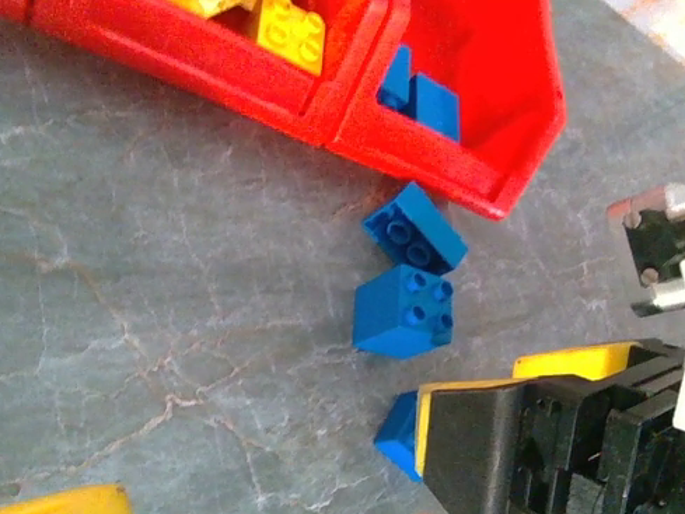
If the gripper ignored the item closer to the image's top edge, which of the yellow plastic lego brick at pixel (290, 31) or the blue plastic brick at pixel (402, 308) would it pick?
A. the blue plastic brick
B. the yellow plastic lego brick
A
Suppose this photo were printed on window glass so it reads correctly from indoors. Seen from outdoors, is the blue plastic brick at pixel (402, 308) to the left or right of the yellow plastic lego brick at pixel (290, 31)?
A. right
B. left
B
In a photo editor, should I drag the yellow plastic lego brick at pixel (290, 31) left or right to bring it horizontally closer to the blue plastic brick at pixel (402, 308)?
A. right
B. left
A
